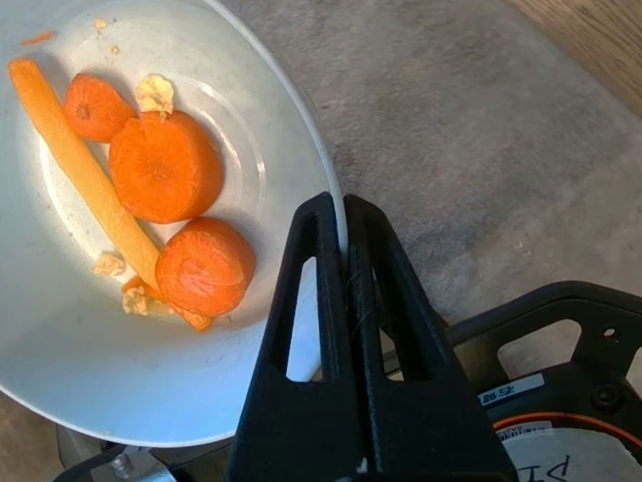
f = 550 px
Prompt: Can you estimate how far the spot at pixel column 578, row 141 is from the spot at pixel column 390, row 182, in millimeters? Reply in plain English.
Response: A string stretched from the spot at pixel column 390, row 182 to the spot at pixel column 578, row 141 would measure 235 millimeters.

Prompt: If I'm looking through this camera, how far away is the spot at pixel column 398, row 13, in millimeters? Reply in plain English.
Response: Looking through the camera, the spot at pixel column 398, row 13 is about 667 millimeters away.

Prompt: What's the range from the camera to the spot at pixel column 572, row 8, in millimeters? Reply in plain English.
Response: The scene depth at the spot at pixel column 572, row 8 is 640 millimeters.

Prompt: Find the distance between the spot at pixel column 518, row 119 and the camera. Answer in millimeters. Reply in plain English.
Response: The distance from the camera to the spot at pixel column 518, row 119 comes out to 685 millimeters.

